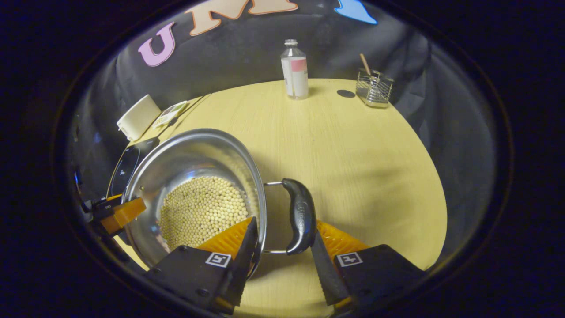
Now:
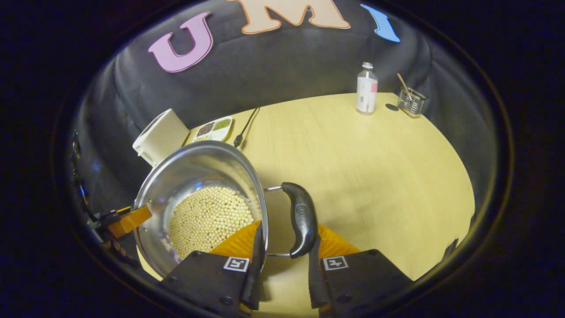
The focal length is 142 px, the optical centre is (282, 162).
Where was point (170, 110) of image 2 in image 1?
[147, 95]
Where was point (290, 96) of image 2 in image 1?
[237, 83]
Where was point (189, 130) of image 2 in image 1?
[160, 112]
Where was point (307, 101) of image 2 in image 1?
[250, 87]
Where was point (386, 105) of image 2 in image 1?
[339, 91]
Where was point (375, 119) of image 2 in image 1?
[302, 104]
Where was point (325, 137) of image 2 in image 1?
[229, 121]
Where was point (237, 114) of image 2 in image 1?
[193, 99]
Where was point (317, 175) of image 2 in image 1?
hidden
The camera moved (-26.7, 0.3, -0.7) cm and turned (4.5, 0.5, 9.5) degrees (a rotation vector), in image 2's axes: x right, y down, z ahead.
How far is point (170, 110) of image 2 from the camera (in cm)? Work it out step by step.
Same point in image 1: (147, 95)
Lens distortion: too large to triangulate
Depth by eye ≈ 38.8 cm
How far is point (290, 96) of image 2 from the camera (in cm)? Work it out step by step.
Same point in image 1: (237, 83)
Lens distortion: too large to triangulate
Depth by eye ≈ 49.1 cm
